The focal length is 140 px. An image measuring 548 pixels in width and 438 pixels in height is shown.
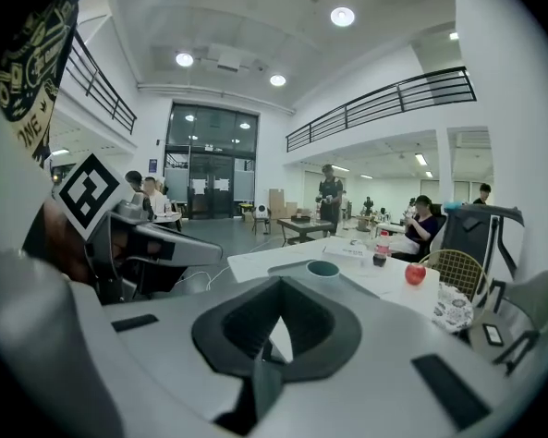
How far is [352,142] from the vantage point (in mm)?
2902

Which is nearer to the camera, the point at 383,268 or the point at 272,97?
the point at 383,268

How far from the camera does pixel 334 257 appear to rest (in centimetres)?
57.7

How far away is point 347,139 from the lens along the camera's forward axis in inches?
119.51

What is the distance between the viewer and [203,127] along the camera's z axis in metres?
4.50

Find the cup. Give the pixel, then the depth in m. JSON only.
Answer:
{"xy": [322, 269], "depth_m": 0.339}

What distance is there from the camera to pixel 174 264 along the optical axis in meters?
0.13

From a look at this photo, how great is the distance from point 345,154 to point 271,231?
342.5 centimetres

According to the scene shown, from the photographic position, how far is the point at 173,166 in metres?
4.37

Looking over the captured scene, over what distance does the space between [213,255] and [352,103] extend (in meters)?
4.63

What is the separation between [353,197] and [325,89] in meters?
4.46

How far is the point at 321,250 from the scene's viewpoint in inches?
28.25

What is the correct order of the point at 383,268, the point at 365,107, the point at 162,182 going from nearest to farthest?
the point at 383,268
the point at 365,107
the point at 162,182

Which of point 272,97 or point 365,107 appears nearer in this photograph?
point 365,107

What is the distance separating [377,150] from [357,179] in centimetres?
249.8

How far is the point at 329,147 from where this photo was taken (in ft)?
11.91

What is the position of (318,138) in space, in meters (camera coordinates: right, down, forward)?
(1.470, -2.697, 4.094)

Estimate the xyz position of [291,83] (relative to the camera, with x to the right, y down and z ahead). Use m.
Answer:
(0.572, -4.784, 3.667)
